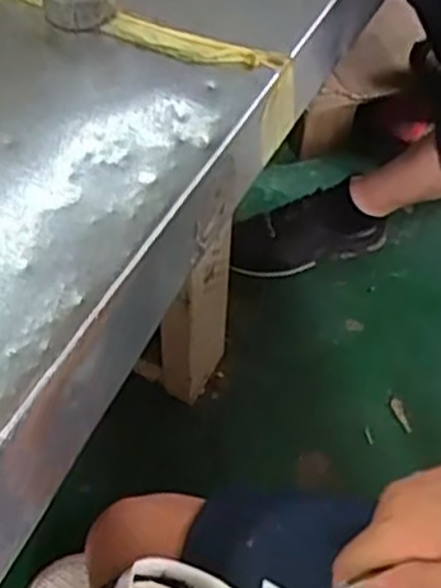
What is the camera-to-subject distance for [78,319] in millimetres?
369

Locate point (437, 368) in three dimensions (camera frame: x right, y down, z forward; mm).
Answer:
(313, 109, 1167)

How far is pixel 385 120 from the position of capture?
1.371m

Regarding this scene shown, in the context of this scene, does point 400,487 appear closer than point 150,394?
Yes

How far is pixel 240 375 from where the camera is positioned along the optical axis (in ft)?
3.726

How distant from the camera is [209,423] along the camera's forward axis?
3.576 feet

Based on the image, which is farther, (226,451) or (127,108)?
(226,451)

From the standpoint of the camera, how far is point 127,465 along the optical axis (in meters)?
1.057

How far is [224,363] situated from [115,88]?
71.7cm

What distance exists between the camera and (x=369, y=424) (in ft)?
3.615

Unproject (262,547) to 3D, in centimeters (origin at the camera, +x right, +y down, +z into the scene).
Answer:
(2.5, 14.9, 45.9)

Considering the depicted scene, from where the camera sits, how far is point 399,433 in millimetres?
1095

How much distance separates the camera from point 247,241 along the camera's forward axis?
123.3 centimetres

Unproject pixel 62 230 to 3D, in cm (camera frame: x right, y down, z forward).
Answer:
(-7.9, -3.1, 40.2)

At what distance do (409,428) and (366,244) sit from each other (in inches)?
12.01

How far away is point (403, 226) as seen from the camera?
4.258 feet

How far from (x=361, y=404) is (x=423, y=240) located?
1.050ft

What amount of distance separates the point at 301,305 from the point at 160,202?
829 millimetres

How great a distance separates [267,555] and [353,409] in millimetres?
683

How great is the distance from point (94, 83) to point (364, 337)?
2.643 feet

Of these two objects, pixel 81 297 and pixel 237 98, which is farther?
pixel 237 98

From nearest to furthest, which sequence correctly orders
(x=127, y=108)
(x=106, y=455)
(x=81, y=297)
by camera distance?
(x=81, y=297)
(x=127, y=108)
(x=106, y=455)

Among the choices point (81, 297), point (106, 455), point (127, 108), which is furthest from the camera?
point (106, 455)
